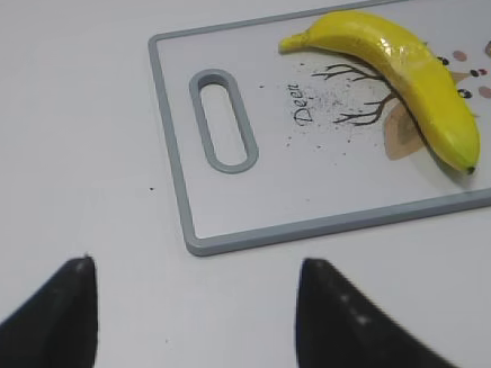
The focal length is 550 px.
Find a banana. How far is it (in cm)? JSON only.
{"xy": [365, 35], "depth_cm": 45.0}
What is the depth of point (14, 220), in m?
0.397
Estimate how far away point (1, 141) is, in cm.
44.4
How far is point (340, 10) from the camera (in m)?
0.517
